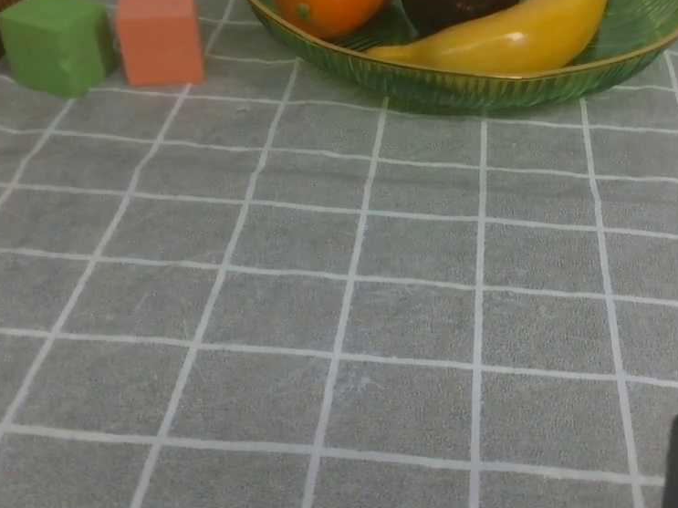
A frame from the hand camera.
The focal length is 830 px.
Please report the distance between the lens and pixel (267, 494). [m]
0.245 m
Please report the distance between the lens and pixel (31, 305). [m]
0.307 m
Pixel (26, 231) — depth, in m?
0.338 m
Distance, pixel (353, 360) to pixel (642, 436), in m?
0.098 m
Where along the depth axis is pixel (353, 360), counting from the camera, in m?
0.283 m
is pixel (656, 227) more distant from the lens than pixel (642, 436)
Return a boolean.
true
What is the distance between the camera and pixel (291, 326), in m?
0.295 m
